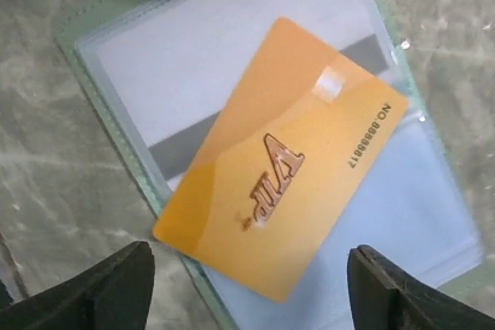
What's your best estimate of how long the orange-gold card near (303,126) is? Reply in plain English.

Estimated 0.086 m.

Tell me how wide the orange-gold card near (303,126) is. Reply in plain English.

About 0.055 m, judging by the image.

